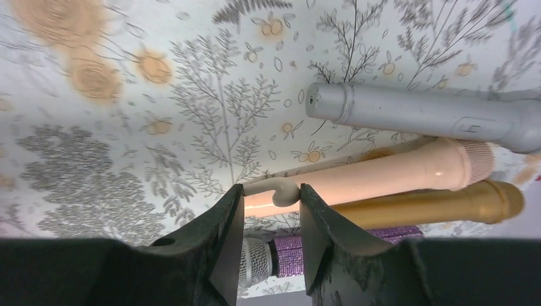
I need to know: is the point at (38, 134) over 10 centimeters from the camera? Yep
Estimate the camera's range to the point at (159, 34). Report lengths in centimeters. Close to 16.8 centimeters.
Camera-to-point at (194, 194) range? Report lengths in centimeters. Depth: 25.5 centimeters.
Tell me the distance between the camera and the point at (471, 157). Report lengths in centimeters. 22.9 centimeters.
Report the depth value at the point at (267, 246). Report lengths in centimeters. Around 28.9 centimeters.
what is distance of the point at (319, 236) to the camera
Report lengths in centimeters. Roughly 8.4 centimeters from the viewpoint.
I'd like the distance from the camera to the point at (207, 22). Report lengths in centimeters. Close to 16.8 centimeters.
